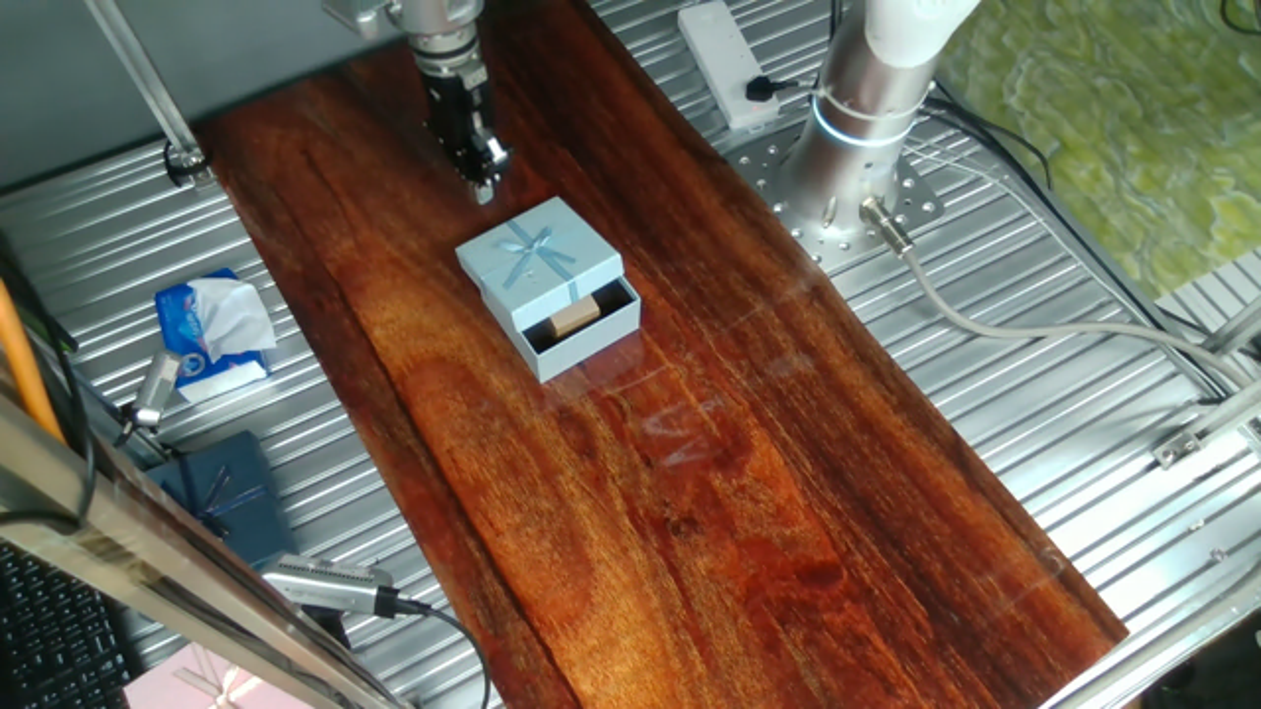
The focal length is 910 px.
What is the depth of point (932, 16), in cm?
90.1
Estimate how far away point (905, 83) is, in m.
0.989
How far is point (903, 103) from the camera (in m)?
1.019
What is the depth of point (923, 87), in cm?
101.3
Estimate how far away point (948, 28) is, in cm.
92.1
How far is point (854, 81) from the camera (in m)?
1.003
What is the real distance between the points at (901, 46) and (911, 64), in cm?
3.3
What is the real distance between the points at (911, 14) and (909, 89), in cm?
11.6
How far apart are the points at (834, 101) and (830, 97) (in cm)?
0.7
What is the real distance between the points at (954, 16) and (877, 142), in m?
0.190
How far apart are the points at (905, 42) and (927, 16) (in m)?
0.037
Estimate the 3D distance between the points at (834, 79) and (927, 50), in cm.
11.3
